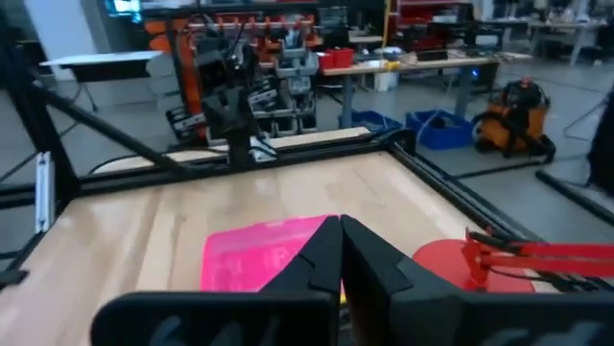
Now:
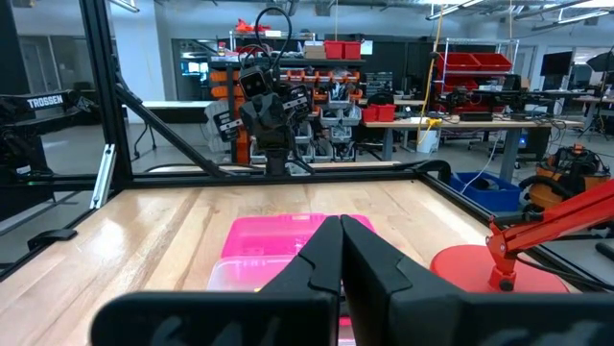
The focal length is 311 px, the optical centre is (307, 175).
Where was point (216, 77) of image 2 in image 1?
[153, 28]
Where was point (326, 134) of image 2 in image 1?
[284, 85]
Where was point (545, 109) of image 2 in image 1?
[495, 39]
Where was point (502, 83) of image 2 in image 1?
[455, 12]
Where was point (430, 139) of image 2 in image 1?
[388, 79]
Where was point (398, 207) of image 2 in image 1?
[370, 190]
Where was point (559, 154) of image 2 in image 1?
[508, 89]
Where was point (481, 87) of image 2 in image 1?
[435, 18]
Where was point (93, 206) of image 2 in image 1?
[39, 229]
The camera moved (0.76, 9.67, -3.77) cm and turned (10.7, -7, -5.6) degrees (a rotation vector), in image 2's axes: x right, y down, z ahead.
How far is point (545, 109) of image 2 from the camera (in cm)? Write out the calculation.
In image 1: (495, 39)
Lens distortion: small
With the camera's turn undone = (495, 39) rotated by (-10.7, 7, 5.6) degrees = (548, 116)
Shift in y = 116 - 109 = 7 px, too small to triangulate
Estimated depth ≈ 347.5 cm
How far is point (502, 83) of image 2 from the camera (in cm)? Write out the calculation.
In image 1: (455, 12)
Lens distortion: small
With the camera's turn undone = (455, 12) rotated by (-10.7, 7, 5.6) degrees = (504, 88)
Shift in y = 88 - 83 = 5 px, too small to triangulate
Estimated depth ≈ 357.1 cm
